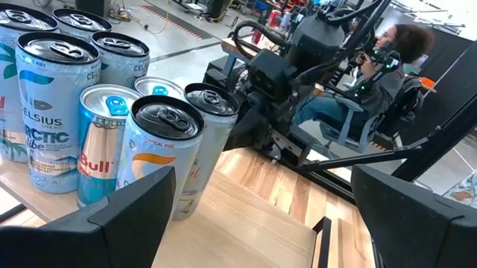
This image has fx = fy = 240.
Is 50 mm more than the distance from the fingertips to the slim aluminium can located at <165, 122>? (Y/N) N.
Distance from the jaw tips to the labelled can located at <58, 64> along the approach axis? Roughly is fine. About 9 cm.
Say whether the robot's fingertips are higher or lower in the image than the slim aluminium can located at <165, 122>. Lower.
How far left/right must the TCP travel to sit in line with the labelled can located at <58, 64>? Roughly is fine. Left: 15 cm.
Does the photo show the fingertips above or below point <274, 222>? Above.
